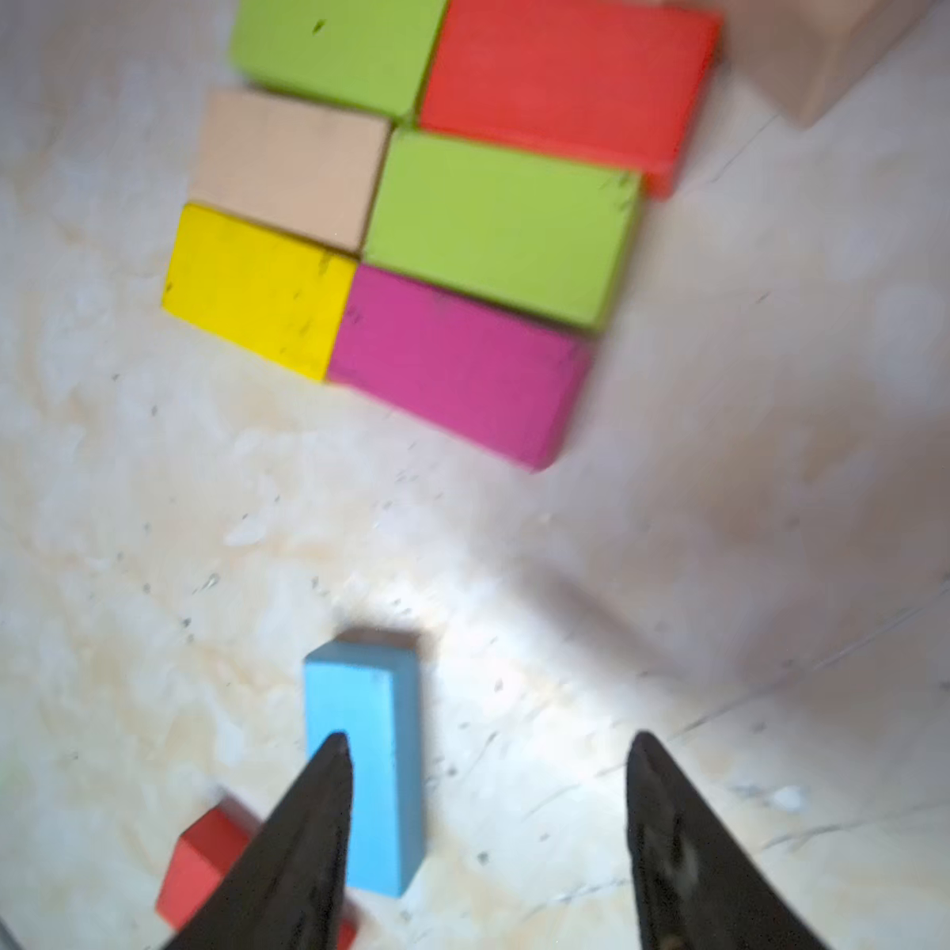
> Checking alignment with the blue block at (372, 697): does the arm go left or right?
Left.
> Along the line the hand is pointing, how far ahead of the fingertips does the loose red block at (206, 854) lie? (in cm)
3.3 centimeters.
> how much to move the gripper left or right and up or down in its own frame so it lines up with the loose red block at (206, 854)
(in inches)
3.2 inches to the left, 3.3 inches down.
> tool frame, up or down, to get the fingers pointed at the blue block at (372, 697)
Down.
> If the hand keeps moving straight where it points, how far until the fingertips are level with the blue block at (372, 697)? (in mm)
35 millimeters.
